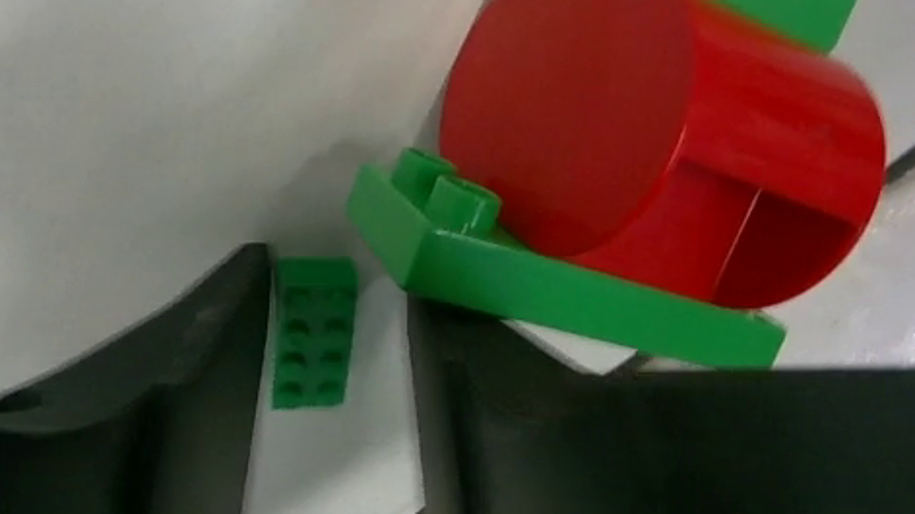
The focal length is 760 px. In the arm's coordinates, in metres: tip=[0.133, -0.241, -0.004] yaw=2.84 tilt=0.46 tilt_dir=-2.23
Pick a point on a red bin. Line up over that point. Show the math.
Red bin: at (662, 144)
Going straight down, the gripper lands at: (334, 256)
Gap right in the image ≈ 0.030 m
Gap up in the image ≈ 0.046 m
Image right, in the arm's axes = (cos(yaw), sin(yaw)) = (cos(2.84), sin(2.84)) = (-0.955, 0.297)
Image up, in the arm's axes = (-sin(yaw), cos(yaw)) = (-0.297, -0.955)
Move = gap right × image right + gap up × image up = 0.030 × (-0.955, 0.297) + 0.046 × (-0.297, -0.955) = (-0.042, -0.035) m
New position = tip + move = (0.133, -0.241) + (-0.042, -0.035) = (0.091, -0.276) m
Length of the move = √((-0.042)² + (-0.035)²) = 0.055 m
Lined up to begin with (within 0.02 m)? 0.055 ≥ 0.02, so no
